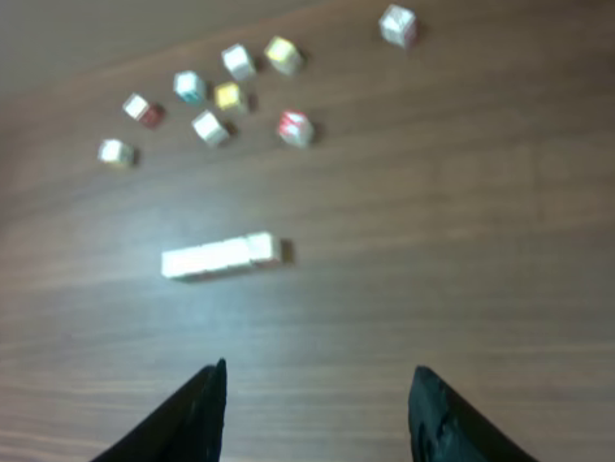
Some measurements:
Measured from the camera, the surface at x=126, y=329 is 56.6 cm away.
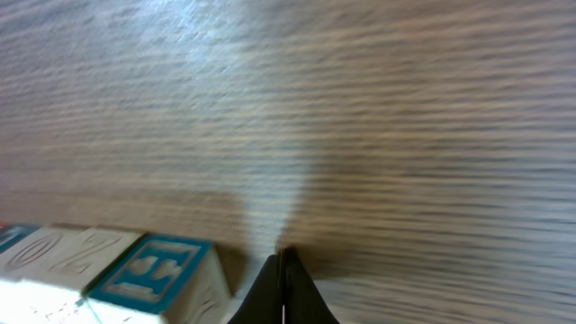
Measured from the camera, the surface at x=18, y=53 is 8.9 cm away.
